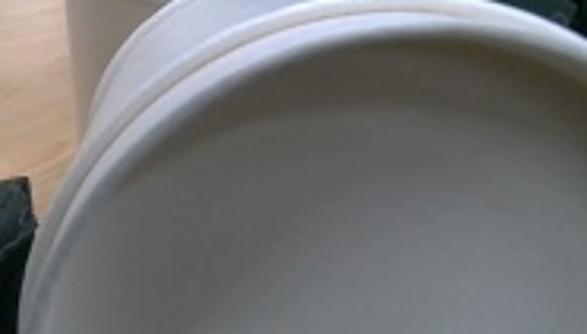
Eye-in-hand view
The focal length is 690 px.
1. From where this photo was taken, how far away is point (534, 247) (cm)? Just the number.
7.6
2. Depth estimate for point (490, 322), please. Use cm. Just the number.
7.7
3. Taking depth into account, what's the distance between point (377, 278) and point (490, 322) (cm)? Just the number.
1.4
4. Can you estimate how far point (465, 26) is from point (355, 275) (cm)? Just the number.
2.8
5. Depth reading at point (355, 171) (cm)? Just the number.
7.3
